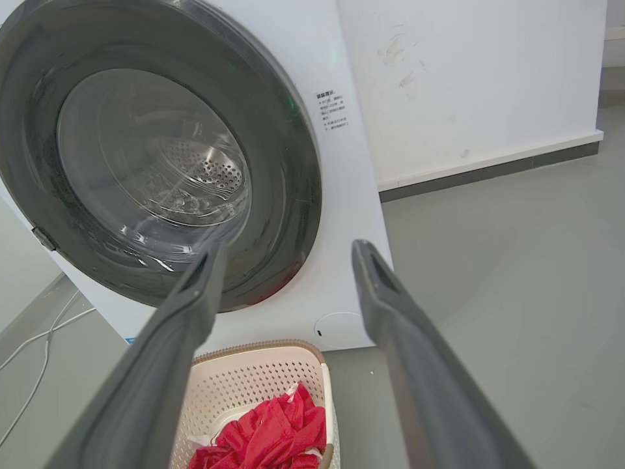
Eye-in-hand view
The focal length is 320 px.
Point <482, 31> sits 34 inches from the camera.
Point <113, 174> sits 20 inches from the camera.
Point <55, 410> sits 31 inches from the camera.
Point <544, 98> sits 37 inches from the camera.
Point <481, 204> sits 39 inches from the camera.
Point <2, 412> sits 33 inches from the camera.
